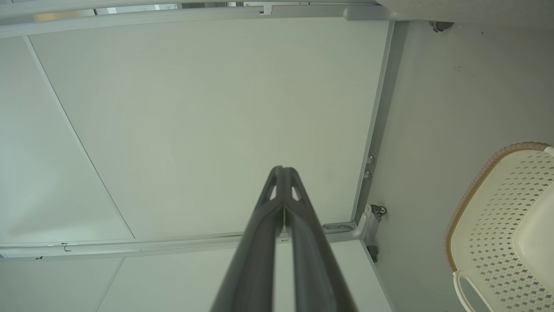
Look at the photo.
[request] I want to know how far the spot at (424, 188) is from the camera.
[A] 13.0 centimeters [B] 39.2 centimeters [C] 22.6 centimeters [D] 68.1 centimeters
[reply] D
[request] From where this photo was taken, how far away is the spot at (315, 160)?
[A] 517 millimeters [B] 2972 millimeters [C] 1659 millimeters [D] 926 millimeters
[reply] D
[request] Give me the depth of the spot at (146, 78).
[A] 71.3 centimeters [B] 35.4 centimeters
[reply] A
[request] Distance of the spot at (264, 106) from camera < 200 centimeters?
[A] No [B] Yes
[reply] B
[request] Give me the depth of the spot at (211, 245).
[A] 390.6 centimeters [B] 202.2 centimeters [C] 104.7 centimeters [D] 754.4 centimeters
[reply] C
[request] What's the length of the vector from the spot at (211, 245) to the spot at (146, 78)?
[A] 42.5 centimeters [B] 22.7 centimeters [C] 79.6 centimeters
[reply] C
